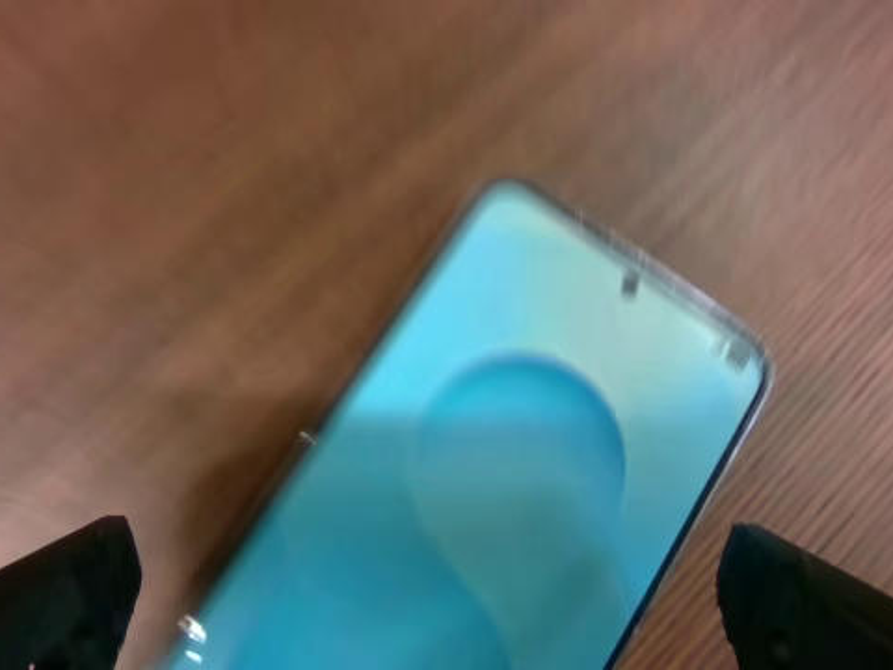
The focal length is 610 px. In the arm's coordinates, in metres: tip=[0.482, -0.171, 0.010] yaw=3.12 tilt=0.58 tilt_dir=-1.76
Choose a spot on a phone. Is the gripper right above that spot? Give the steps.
Phone: pixel (467, 536)
Where the gripper would land: (420, 523)
Gap right in the picture ≈ 0.009 m
Gap up in the picture ≈ -0.002 m
Picture right, in the arm's axes = (cos(yaw), sin(yaw)) = (cos(3.12), sin(3.12)) = (-1.000, 0.022)
Picture up, in the arm's axes = (-sin(yaw), cos(yaw)) = (-0.022, -1.000)
Move = gap right × picture right + gap up × picture up = 0.009 × (-1.000, 0.022) + (-0.002) × (-0.022, -1.000) = (-0.009, 0.002) m
New position = tip + move = (0.482, -0.171) + (-0.009, 0.002) = (0.473, -0.169) m
Length of the move = √((-0.009)² + 0.002²) = 0.009 m
Lined up (within 0.02 m)? 0.009 < 0.02, so yes
